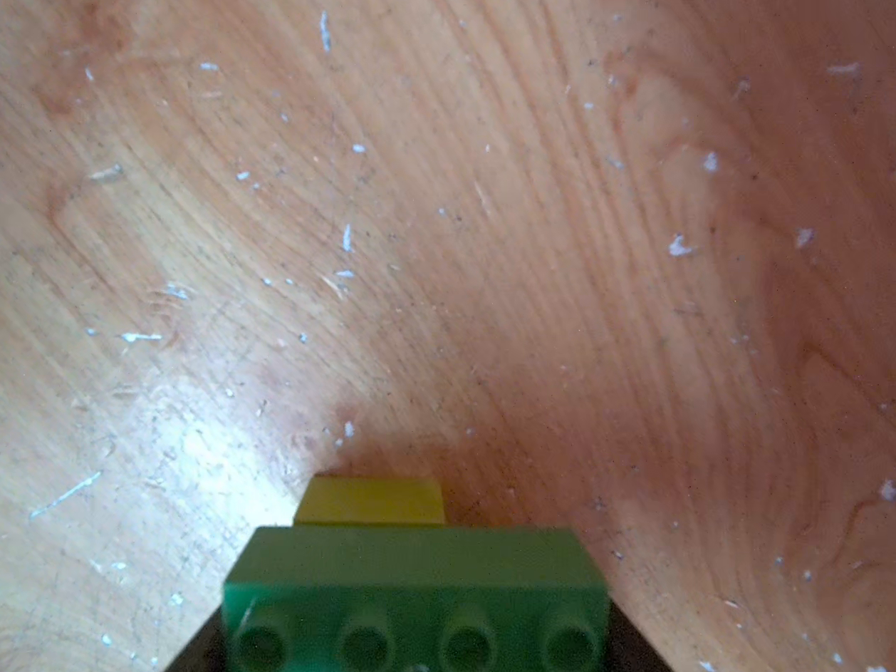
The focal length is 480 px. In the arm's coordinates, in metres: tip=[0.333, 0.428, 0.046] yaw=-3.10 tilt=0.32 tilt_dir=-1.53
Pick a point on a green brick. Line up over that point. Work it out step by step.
Green brick: at (429, 632)
Going straight down, the gripper lands at: (422, 623)
Offset right in the image ≈ 0.002 m
Offset up in the image ≈ 0.015 m
Image right, in the arm's axes = (cos(yaw), sin(yaw)) = (cos(-3.10), sin(-3.10)) = (-0.999, -0.042)
Image up, in the arm's axes = (-sin(yaw), cos(yaw)) = (0.042, -0.999)
Move = offset right × image right + offset up × image up = 0.002 × (-0.999, -0.042) + 0.015 × (0.042, -0.999) = (-0.001, -0.015) m
Goal = tip + move = (0.333, 0.428) + (-0.001, -0.015) = (0.332, 0.413) m
Length of the move = √((-0.001)² + (-0.015)²) = 0.015 m
Lined up before the move (within 0.02 m)? 0.015 < 0.02, so yes
